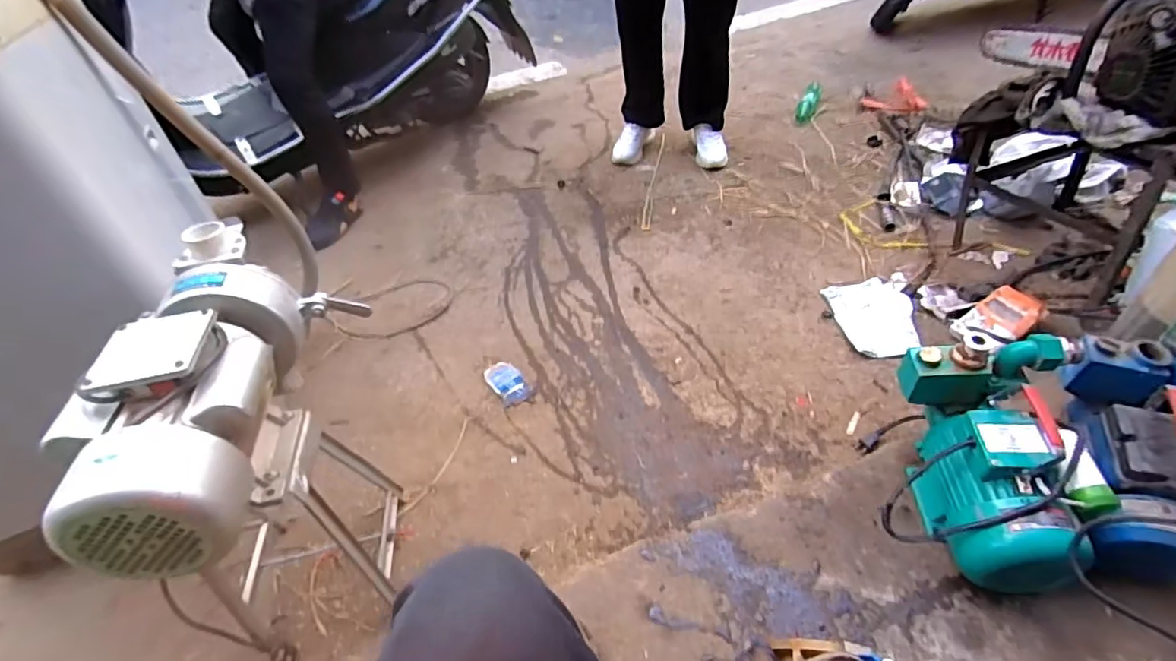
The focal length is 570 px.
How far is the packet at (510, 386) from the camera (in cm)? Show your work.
Opposite edges: (492, 364), (524, 401)
True size ≈ 11.0 cm
Size in the image = √((524 - 492)² + (401 - 364)²) = 49 px
Distance from the camera = focal length × true size / size in the image = 570 × 11.0 / 49 = 128.0 cm
